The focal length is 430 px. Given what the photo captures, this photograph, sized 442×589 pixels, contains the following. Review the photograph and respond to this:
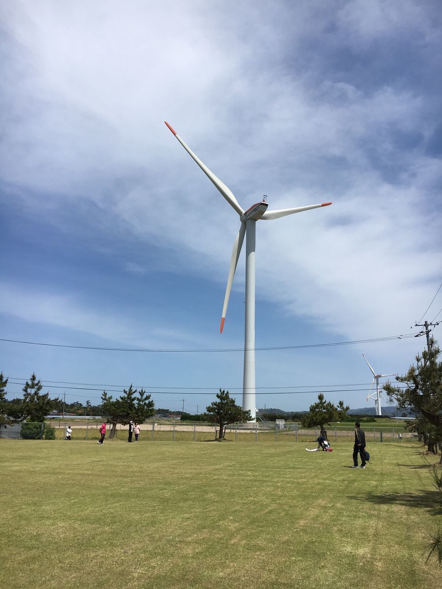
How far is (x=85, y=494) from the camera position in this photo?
1155 cm

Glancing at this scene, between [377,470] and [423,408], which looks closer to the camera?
[423,408]

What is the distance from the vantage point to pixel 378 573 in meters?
6.07

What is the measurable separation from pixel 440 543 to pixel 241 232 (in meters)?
55.9

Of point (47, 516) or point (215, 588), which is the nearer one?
point (215, 588)

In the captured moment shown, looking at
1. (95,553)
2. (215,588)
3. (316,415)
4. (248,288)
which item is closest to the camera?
(215,588)

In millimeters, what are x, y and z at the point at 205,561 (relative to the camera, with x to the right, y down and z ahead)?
(-233, 4027, 6504)

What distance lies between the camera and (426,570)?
621 centimetres

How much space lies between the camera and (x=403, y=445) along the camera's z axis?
34844 millimetres

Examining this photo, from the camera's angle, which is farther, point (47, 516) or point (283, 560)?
point (47, 516)

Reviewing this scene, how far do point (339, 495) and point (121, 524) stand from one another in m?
6.07

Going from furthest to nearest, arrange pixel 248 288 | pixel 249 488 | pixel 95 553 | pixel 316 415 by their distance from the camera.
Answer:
pixel 248 288
pixel 316 415
pixel 249 488
pixel 95 553

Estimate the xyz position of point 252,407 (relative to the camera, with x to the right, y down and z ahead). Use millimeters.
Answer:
(4108, 14881, 56969)

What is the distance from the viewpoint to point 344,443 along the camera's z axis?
35.9 metres

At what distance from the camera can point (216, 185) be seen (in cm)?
5753

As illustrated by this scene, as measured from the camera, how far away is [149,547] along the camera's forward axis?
7.13 meters

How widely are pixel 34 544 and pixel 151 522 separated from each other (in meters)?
2.24

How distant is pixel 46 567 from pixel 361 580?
4.46m

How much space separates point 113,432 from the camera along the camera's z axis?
122ft

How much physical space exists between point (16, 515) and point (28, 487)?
3546 millimetres

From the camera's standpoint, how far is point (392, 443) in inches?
1467

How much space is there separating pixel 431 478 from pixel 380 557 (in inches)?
377

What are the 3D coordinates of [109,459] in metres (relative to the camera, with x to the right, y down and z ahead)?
(-5.19, 7.72, 20.11)
